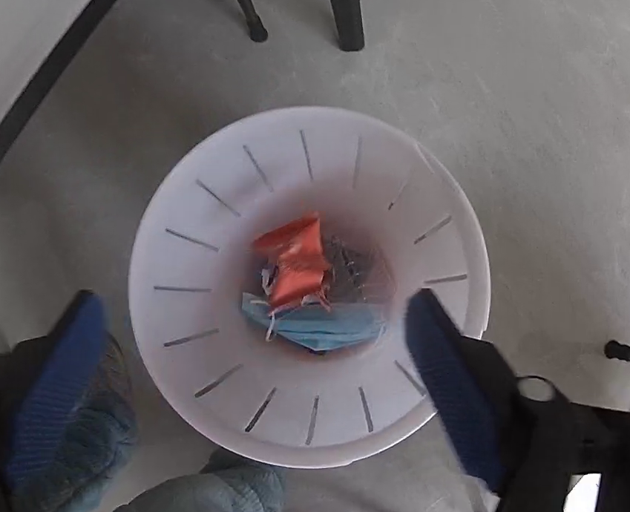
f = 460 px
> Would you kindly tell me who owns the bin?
Sorry, the photo can't show that.
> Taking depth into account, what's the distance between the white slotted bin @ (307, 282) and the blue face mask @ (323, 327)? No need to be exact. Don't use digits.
Five centimetres.
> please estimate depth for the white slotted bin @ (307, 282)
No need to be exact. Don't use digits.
Forty-seven centimetres.
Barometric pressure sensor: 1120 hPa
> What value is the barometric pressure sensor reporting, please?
1120 hPa
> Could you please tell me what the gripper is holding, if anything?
The gripper does not appear to be holding anything.
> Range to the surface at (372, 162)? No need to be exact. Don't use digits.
Thirty-six centimetres.
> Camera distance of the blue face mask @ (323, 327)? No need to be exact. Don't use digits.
Forty-eight centimetres.
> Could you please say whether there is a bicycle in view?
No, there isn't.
